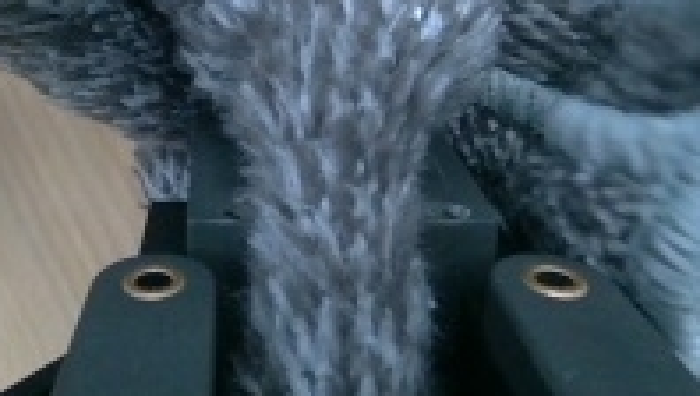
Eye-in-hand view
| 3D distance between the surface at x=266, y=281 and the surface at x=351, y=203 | 11 mm |
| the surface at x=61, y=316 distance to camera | 183 mm |
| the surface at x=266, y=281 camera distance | 74 mm |
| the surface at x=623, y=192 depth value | 105 mm |
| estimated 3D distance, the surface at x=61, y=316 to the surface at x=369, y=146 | 133 mm |
